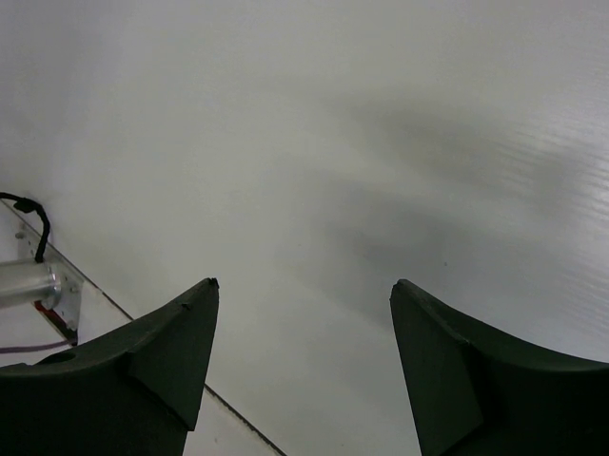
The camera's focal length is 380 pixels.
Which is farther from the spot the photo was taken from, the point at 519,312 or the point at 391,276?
the point at 391,276
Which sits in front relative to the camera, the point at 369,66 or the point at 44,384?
the point at 44,384
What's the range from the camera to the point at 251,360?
14.2 inches
